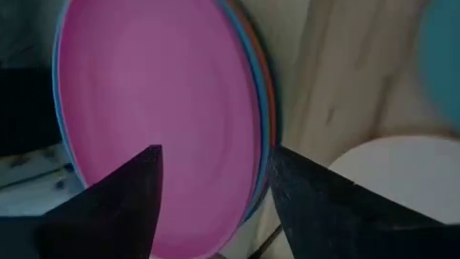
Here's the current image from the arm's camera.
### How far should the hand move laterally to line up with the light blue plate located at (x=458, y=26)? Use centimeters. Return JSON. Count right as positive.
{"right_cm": 19.4}

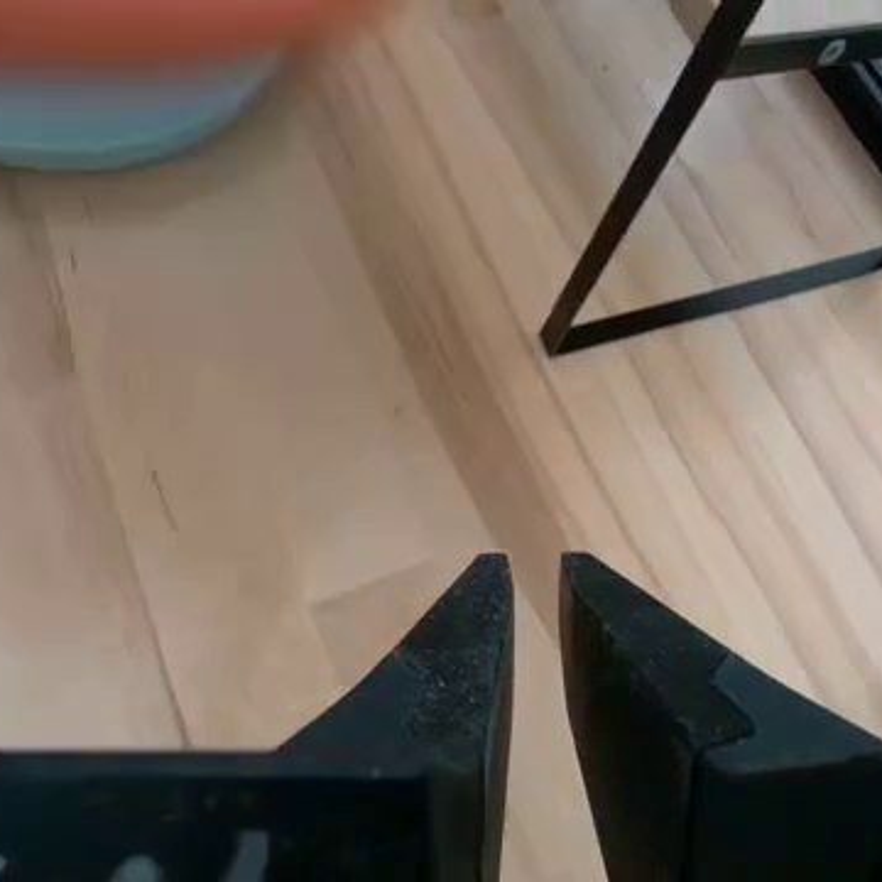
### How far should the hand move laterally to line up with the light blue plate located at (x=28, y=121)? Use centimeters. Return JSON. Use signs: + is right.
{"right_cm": -17.7}

